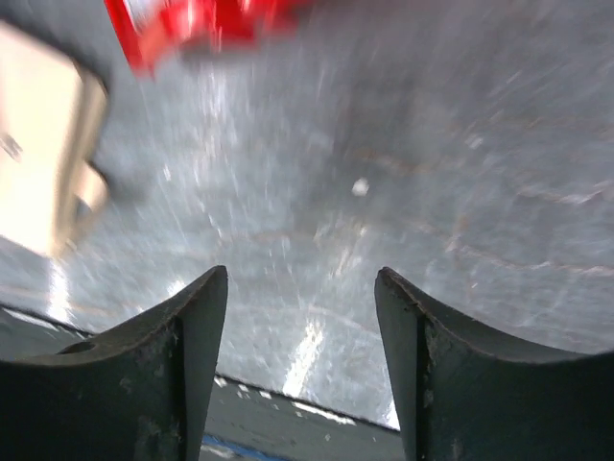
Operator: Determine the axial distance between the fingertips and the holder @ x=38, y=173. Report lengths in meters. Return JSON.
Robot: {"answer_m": 0.058}
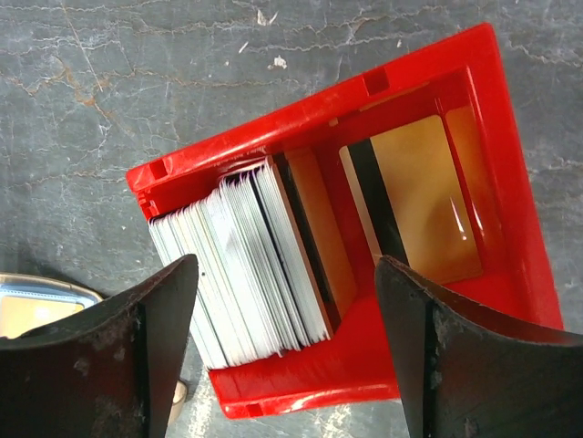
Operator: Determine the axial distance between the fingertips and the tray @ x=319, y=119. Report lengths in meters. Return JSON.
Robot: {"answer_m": 0.020}
